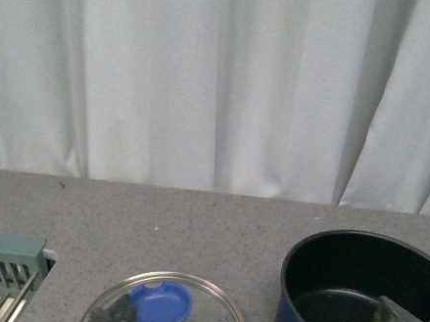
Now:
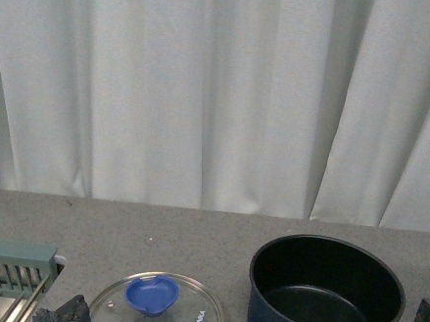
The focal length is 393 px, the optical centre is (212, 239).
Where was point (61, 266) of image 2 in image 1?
[51, 262]
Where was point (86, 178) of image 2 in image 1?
[81, 157]
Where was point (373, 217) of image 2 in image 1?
[414, 203]
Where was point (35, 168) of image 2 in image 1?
[22, 144]
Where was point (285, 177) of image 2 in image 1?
[314, 156]
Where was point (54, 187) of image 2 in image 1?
[44, 166]
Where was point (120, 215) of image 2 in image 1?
[121, 200]
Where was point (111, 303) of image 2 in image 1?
hidden
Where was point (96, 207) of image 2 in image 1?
[93, 189]
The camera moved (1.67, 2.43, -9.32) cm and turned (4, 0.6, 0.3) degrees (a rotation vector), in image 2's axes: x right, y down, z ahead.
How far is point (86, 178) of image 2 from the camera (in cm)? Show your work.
In image 1: (81, 157)
Lens distortion: small
With the camera's turn undone = (81, 157) rotated by (-4, -0.6, -0.3) degrees = (78, 186)
Shift in x = 78 − 86 = -8 px, too small to triangulate
Estimated depth ≈ 72.7 cm
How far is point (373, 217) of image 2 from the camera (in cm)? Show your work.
In image 1: (414, 203)
Lens distortion: small
With the camera's turn undone = (414, 203) rotated by (-4, -0.6, -0.3) degrees = (408, 230)
Shift in x = 408 − 373 = 35 px
Pixels from centre = 408 − 212 = 196 px
Depth = (focal length × move right − pixels from centre × move ahead) / shift = (393 × 1.67 − 196 × (-9.32)) / 35 = (656.31 − (-1826.72)) / 35 = 2483.03 / 35 = 70.9 cm
